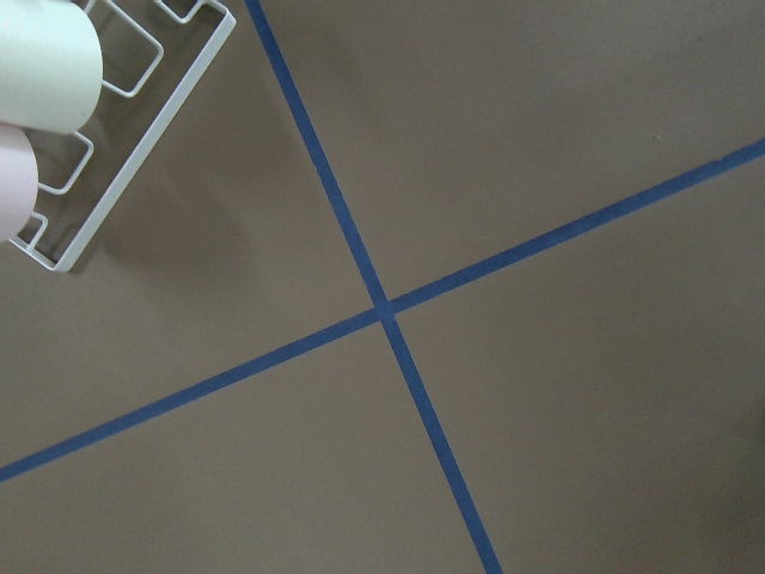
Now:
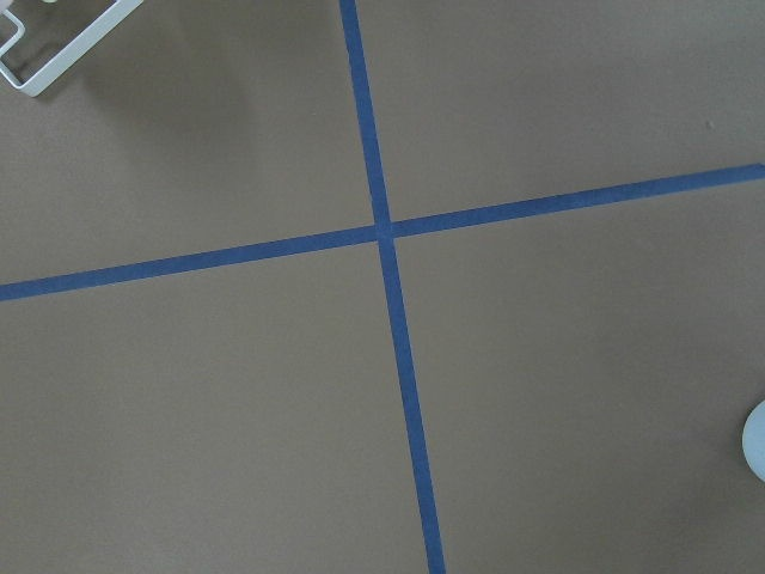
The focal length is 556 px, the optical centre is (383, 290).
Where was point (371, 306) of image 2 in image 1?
[389, 380]
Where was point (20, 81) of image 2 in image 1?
[54, 262]
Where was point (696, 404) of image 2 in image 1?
[717, 400]
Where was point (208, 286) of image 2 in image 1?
[244, 396]
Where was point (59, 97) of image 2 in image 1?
[87, 266]
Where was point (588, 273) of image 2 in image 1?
[579, 302]
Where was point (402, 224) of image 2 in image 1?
[398, 300]
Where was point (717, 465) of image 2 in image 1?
[756, 454]
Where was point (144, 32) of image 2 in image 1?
[143, 194]
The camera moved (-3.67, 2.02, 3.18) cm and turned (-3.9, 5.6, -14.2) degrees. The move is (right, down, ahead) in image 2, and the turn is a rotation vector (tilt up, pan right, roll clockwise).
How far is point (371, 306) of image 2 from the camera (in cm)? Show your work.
Same point in image 1: (389, 380)
Lens distortion: small
Without the rotation = (389, 380) rotated by (3.9, -5.6, 14.2) degrees = (318, 334)
Parallax in x = 318 - 371 = -53 px
Pixels from centre = 318 - 383 = -65 px
Depth = (focal length * move right - pixels from centre * move ahead) / parallax = (556 * (-3.67) - (-65) * 3.18) / (-53) = (-2040.52 - (-206.7)) / (-53) = -1833.82 / (-53) = 34.6 cm
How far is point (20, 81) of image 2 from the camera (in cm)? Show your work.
Same point in image 1: (54, 262)
Lens distortion: small
Without the rotation = (54, 262) rotated by (3.9, -5.6, 14.2) degrees = (-4, 128)
Parallax in y = 128 - 81 = 47 px
Pixels from centre = 128 - 290 = -162 px
Depth = (focal length * move down - pixels from centre * move ahead) / parallax = (556 * 2.02 - (-162) * 3.18) / 47 = (1123.12 - (-515.16)) / 47 = 1638.28 / 47 = 34.9 cm
